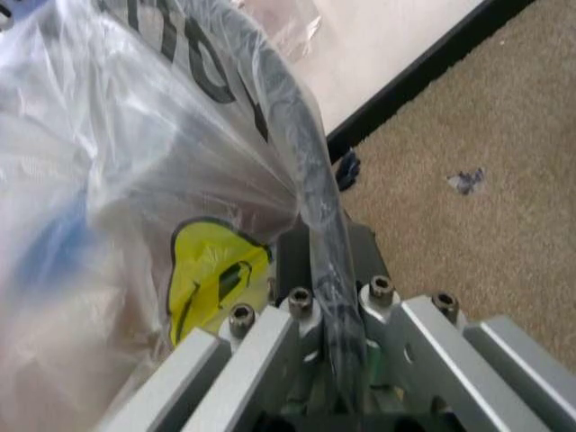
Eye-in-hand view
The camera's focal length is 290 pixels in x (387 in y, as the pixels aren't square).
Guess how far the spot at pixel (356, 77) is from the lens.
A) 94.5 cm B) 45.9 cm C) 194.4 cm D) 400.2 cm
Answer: B
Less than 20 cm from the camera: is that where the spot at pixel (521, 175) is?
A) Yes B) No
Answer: B
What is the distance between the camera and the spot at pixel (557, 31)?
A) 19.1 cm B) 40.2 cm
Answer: B
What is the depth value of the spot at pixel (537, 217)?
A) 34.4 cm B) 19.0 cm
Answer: A
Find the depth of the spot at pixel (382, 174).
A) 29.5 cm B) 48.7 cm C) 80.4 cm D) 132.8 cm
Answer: B
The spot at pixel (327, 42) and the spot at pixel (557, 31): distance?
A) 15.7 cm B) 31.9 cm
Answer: B
